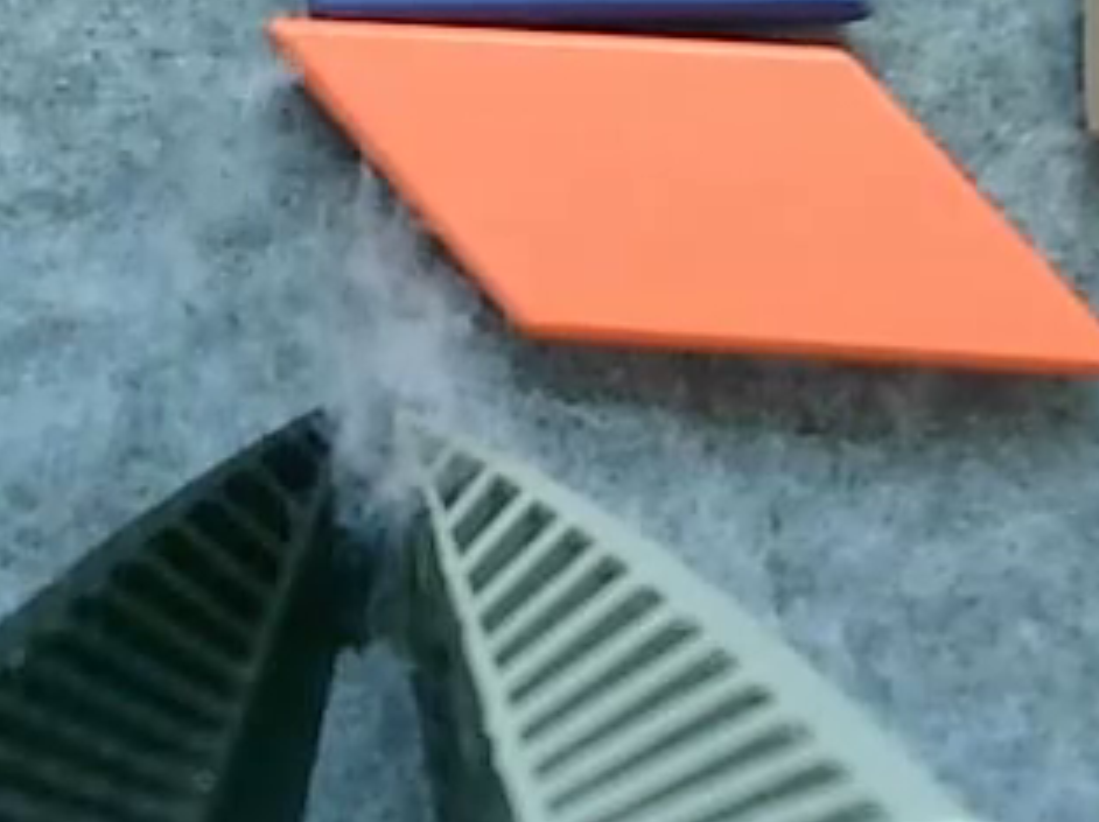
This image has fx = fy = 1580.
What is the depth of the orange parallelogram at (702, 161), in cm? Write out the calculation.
Actual size ≈ 2.5 cm
Edges: (689, 347), (711, 40)
Size in pixels = √((711 − 689)² + (347 − 40)²) = 308 px
Distance from the camera = focal length × actual size ÷ size in pixels = 1580 × 2.5 ÷ 308 = 12.8 cm
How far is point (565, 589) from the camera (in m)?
0.105
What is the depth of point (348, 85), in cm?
12.8
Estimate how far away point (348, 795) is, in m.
0.129
